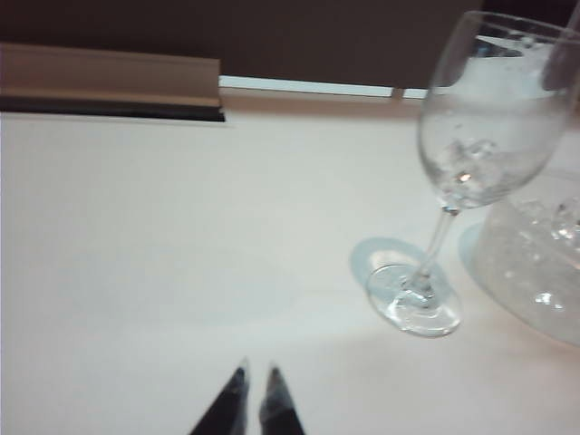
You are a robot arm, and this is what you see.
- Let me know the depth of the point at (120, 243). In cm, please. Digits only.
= 32.4
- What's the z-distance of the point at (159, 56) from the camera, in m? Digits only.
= 0.553
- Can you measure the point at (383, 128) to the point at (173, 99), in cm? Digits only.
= 30.3
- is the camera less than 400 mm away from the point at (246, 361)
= Yes
